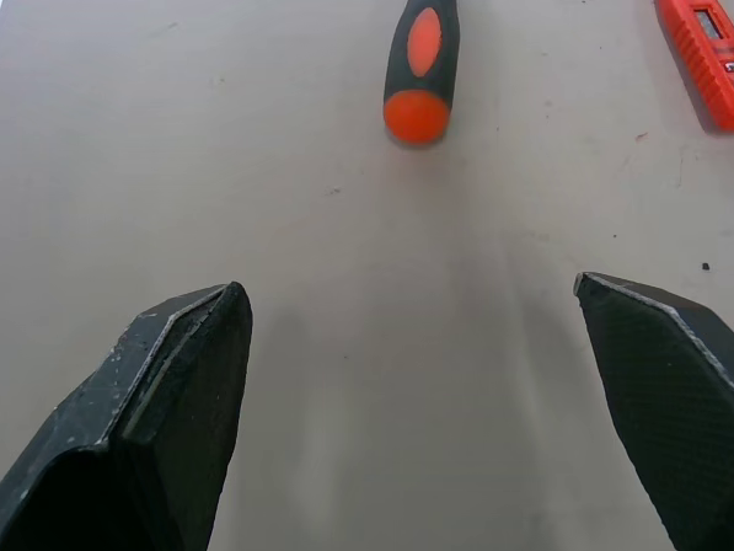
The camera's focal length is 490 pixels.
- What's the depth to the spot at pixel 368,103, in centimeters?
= 16.9
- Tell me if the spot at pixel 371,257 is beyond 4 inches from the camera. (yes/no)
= Yes
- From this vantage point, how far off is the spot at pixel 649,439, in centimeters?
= 7.5
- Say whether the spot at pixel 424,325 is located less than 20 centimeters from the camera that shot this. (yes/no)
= Yes
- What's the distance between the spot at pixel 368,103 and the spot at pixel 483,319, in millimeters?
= 85
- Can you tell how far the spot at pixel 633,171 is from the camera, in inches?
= 6.0
